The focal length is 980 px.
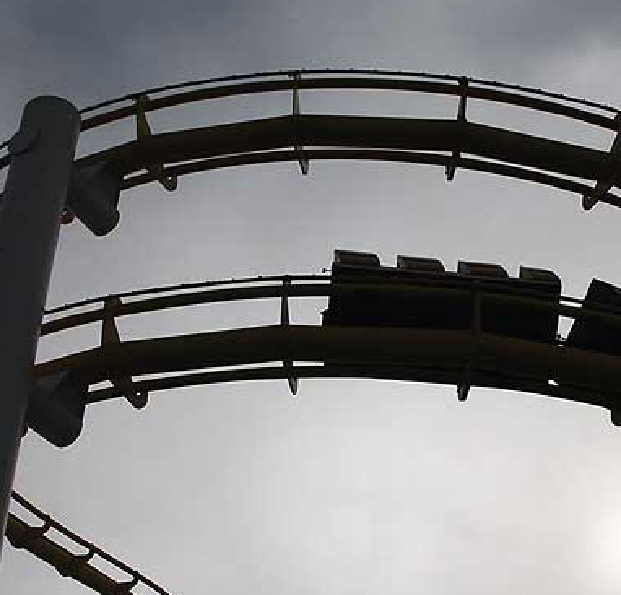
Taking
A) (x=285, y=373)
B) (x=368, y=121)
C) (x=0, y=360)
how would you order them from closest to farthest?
(x=0, y=360), (x=285, y=373), (x=368, y=121)

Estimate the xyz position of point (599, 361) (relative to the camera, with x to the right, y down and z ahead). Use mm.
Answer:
(3419, 757, 11340)

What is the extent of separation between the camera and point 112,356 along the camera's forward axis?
1163 cm

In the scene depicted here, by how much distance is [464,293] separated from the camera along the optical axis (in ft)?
38.2

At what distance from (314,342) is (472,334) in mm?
1853

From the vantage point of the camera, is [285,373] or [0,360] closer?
[0,360]

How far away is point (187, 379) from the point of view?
479 inches

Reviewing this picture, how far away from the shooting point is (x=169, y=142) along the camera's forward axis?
1365cm

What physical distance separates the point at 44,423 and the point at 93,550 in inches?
352

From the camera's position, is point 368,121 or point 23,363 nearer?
point 23,363

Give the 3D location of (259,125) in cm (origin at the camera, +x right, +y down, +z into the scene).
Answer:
(-71, -241, 1402)

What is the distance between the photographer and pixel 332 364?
467 inches

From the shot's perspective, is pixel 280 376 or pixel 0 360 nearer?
pixel 0 360

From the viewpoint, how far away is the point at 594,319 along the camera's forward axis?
11608 mm

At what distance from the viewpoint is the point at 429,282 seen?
11742 millimetres

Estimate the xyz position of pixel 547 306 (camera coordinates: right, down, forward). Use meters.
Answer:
(2.84, 0.10, 11.55)

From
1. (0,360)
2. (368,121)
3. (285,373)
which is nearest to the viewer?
(0,360)

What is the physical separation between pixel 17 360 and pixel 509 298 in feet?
18.3

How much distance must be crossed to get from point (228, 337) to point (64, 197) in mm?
2427

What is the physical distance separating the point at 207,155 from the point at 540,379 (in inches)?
221

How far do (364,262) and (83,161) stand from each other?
12.9ft

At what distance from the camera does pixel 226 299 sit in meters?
11.5

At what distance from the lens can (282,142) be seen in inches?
552
